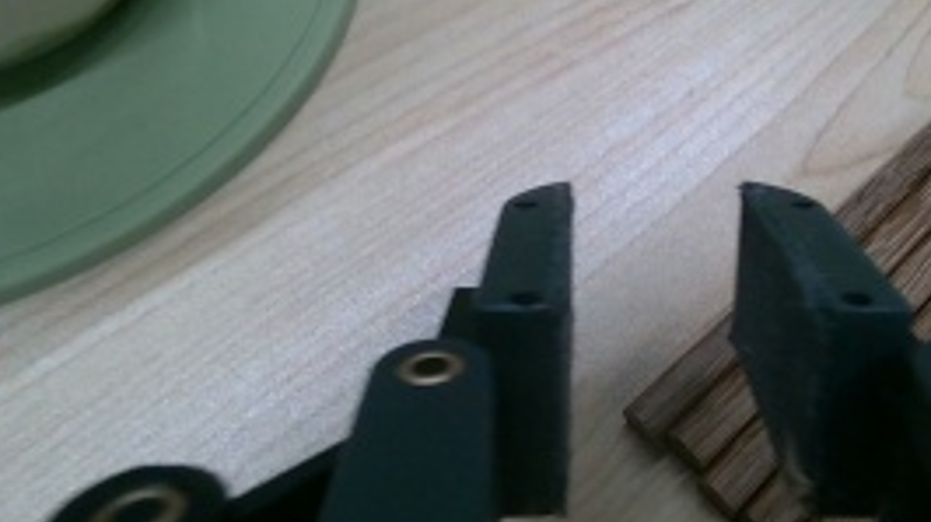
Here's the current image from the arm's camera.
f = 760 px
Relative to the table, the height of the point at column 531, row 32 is 0.0 in.
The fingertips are 0.8 in off the table.
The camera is 4.7 in above the table.
